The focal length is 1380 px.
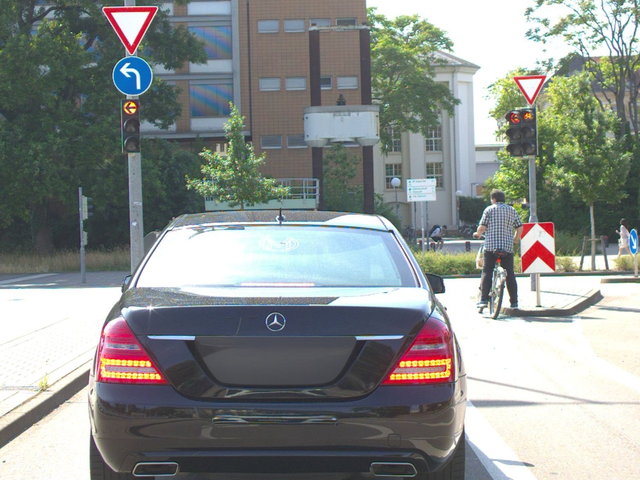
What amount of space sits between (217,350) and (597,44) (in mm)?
75498

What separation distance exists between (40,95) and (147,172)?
5814 millimetres

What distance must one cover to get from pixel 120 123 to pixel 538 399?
49462 millimetres

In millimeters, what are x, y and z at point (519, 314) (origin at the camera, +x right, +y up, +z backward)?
(2966, -1098, -20590)

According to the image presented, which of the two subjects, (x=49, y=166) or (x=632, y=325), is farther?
(x=49, y=166)

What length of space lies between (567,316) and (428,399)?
14848 mm

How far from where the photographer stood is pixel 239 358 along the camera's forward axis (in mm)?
6045

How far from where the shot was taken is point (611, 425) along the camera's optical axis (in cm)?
1005

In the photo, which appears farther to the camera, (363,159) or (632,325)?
(363,159)

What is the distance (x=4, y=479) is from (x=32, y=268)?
51450 mm

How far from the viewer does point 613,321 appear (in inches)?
765

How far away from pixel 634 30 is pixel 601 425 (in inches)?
2613

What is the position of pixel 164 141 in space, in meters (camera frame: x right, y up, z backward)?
(-8.01, 5.02, -71.13)

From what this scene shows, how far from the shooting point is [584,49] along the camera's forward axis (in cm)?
7809

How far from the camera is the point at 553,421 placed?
404 inches

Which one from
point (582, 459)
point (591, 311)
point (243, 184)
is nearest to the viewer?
point (582, 459)

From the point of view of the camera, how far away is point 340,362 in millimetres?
6034

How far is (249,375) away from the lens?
611 cm

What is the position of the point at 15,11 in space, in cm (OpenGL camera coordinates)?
(-1286, 958, -5824)

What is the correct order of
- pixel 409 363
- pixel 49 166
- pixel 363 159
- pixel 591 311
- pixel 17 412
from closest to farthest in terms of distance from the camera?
pixel 409 363 → pixel 17 412 → pixel 591 311 → pixel 49 166 → pixel 363 159

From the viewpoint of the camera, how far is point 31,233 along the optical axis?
232ft

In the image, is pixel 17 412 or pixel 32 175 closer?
pixel 17 412

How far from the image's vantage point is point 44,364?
12.9 meters
